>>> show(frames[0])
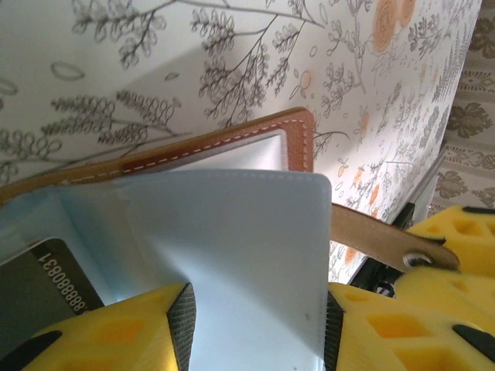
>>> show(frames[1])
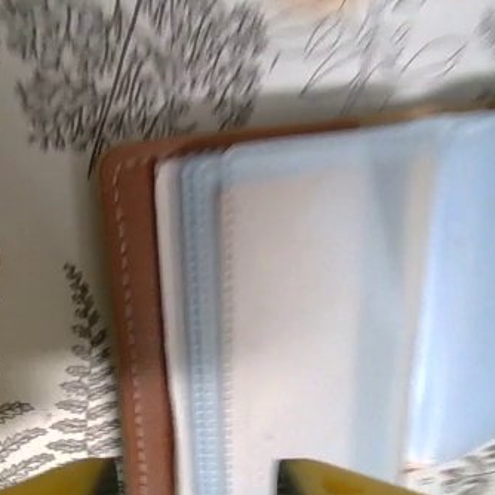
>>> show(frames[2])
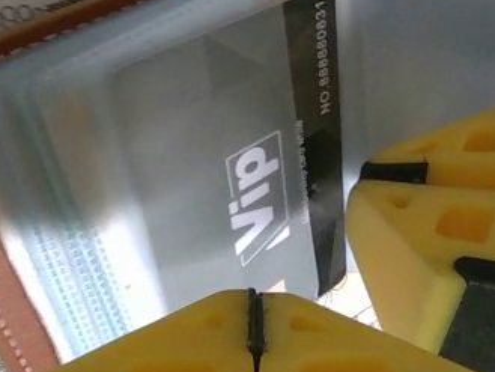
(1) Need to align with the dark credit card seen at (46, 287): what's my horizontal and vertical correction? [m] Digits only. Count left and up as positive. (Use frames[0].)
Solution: 0.053, 0.016
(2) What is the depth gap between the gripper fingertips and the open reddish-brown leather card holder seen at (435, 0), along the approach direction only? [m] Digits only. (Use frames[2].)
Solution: 0.071
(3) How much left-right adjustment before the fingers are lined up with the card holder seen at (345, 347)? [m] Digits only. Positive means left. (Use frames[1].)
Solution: -0.033
